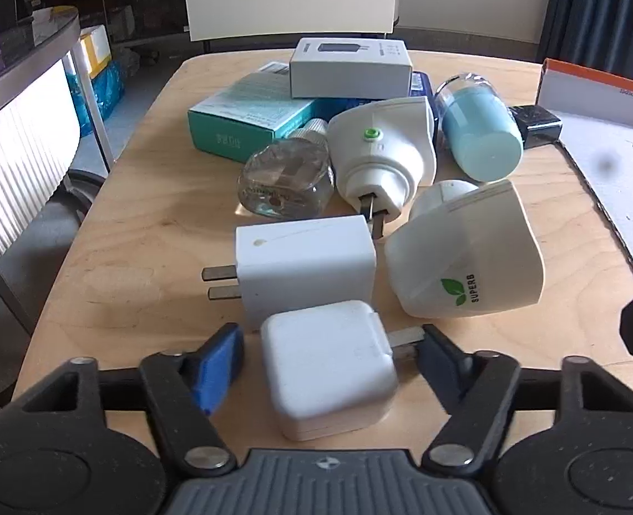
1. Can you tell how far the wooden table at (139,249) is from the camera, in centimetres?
approximately 19.7 cm
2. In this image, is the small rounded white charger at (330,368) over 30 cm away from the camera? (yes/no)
no
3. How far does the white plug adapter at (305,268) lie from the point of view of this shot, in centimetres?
approximately 14.1 cm
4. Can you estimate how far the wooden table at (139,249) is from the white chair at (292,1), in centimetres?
approximately 101.9 cm
